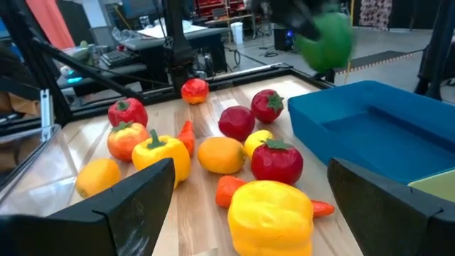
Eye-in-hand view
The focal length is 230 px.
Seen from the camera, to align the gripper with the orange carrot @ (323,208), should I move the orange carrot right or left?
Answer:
left
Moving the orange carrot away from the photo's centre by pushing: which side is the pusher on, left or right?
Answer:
left
